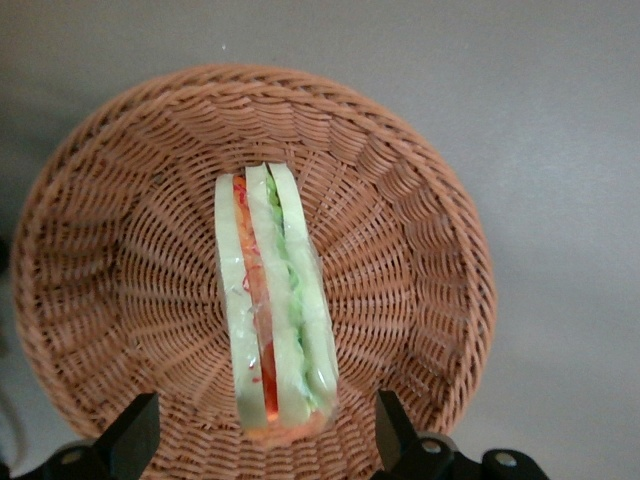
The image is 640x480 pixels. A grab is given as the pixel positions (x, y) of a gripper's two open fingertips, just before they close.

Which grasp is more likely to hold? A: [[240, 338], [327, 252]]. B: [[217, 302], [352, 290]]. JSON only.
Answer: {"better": "B", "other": "finger_hits_object"}

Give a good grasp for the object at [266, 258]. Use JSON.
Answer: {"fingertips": [[221, 308], [345, 285]]}

